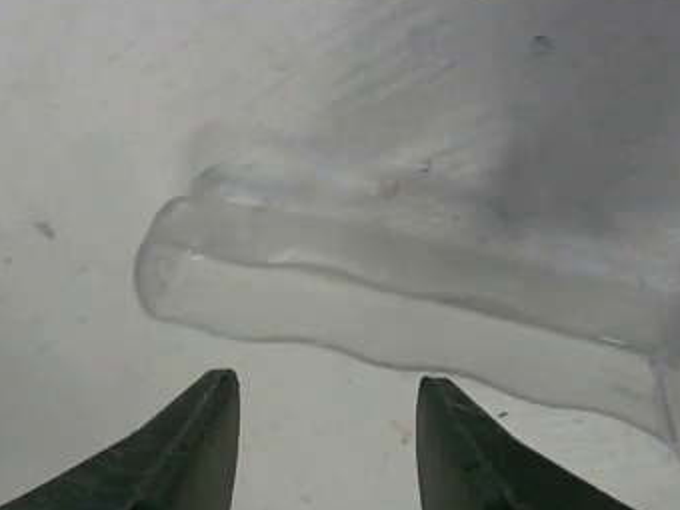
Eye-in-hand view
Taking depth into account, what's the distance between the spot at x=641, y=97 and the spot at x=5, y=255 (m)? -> Around 0.165 meters.
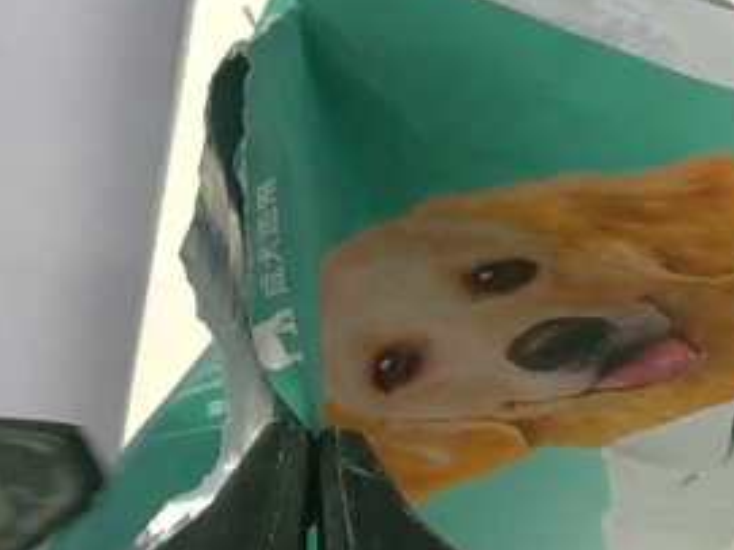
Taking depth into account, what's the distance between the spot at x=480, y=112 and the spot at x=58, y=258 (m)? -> Around 0.556 meters.
